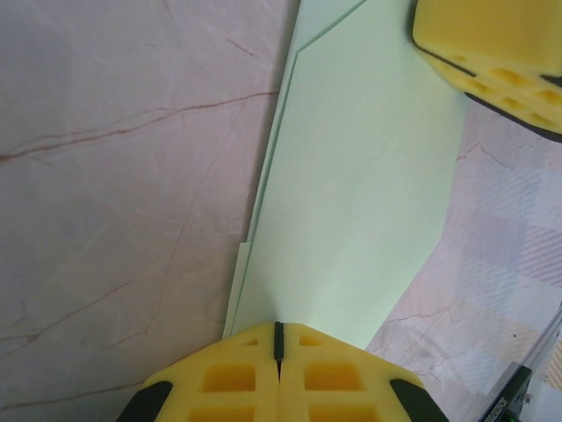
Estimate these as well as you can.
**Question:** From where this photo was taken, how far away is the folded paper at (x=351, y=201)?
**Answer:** Approximately 102 mm

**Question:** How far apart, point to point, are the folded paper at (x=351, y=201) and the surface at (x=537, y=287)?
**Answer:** Approximately 339 mm

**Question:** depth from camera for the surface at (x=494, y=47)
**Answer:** Approximately 81 mm

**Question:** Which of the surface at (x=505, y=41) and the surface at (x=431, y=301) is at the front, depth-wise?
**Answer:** The surface at (x=505, y=41)

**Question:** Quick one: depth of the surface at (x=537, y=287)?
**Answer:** Approximately 334 mm

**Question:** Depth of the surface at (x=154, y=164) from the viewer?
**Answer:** Approximately 62 mm

